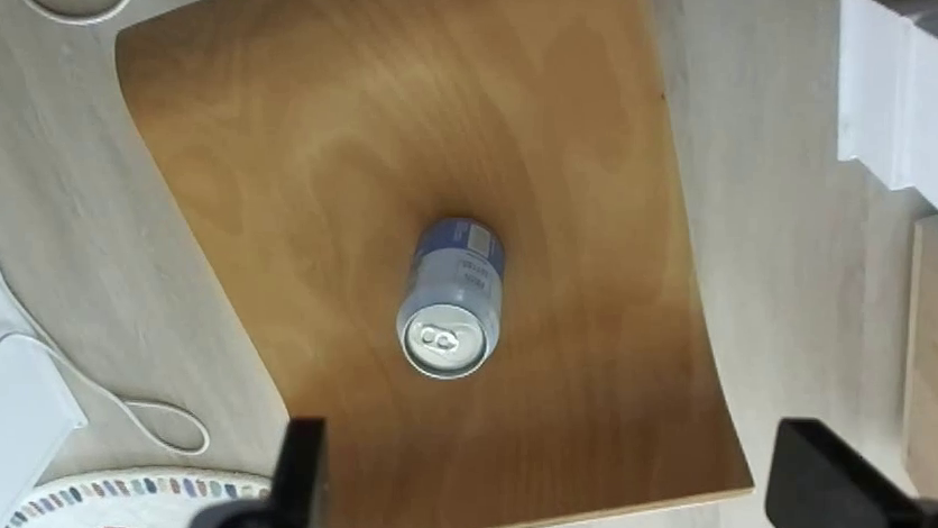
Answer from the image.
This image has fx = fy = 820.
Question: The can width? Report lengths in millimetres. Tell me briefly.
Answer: 66mm wide.

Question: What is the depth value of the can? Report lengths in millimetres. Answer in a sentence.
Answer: That's 538mm.

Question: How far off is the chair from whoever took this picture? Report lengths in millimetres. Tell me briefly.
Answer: About 676mm.

